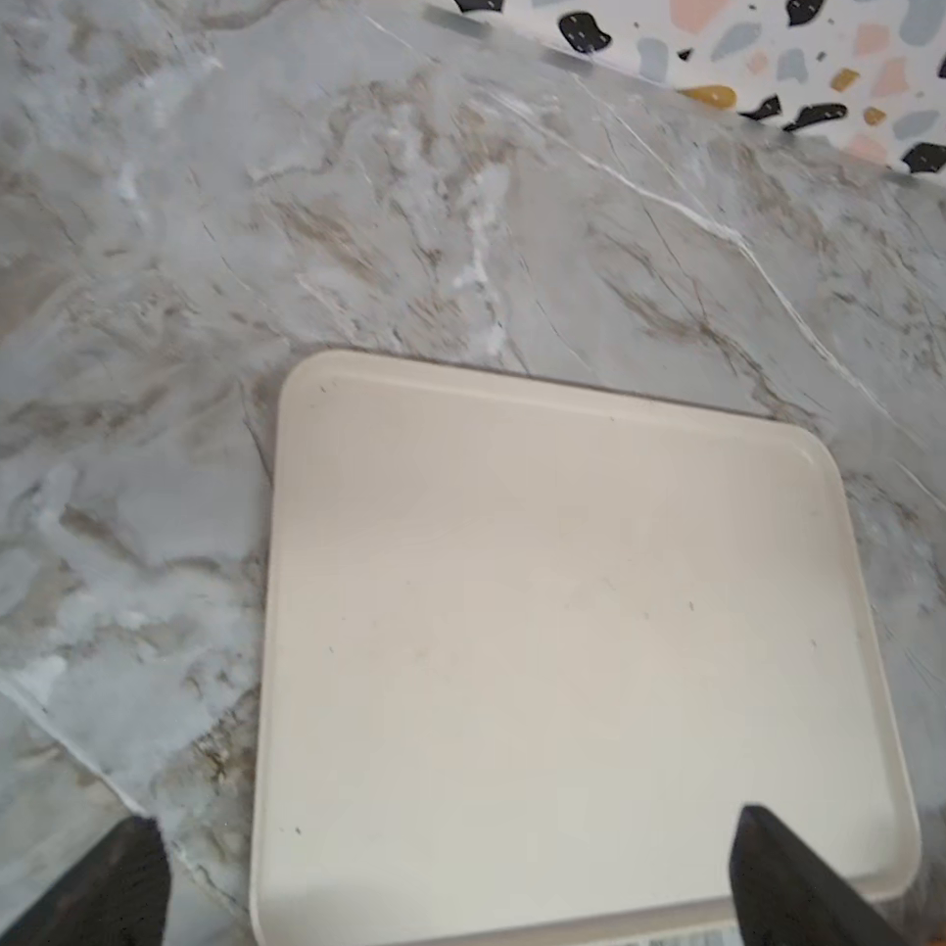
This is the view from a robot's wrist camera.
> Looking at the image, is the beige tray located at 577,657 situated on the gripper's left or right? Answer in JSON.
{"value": "right"}
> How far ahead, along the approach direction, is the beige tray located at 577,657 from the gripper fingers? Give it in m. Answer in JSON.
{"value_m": 0.209}
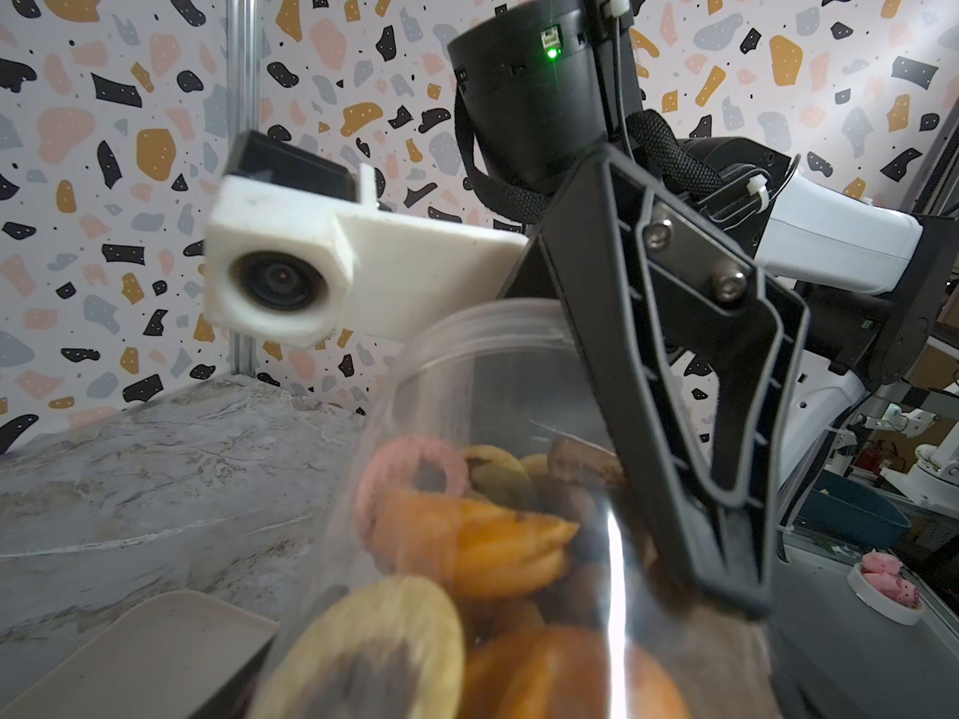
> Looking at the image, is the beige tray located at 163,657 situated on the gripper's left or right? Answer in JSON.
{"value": "left"}
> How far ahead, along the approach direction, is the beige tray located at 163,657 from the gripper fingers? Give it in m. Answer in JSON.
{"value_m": 0.129}
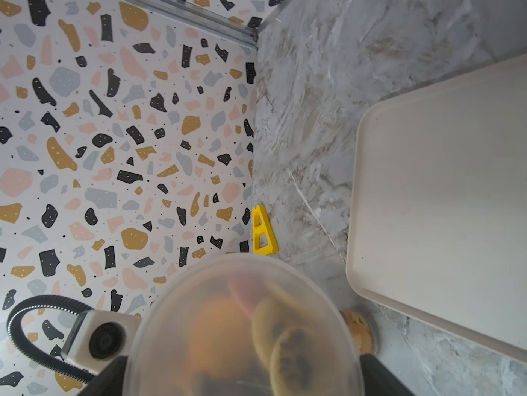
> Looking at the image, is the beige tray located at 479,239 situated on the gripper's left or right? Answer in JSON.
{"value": "right"}
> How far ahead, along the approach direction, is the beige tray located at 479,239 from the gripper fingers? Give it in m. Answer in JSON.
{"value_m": 0.177}
